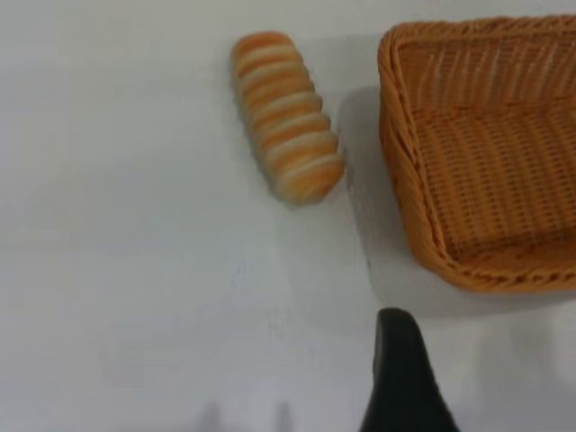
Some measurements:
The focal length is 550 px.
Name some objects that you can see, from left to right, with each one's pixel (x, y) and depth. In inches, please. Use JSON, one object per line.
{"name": "bread loaf", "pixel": [295, 143], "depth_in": 16.4}
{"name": "brown wicker basket", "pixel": [478, 118], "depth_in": 19.3}

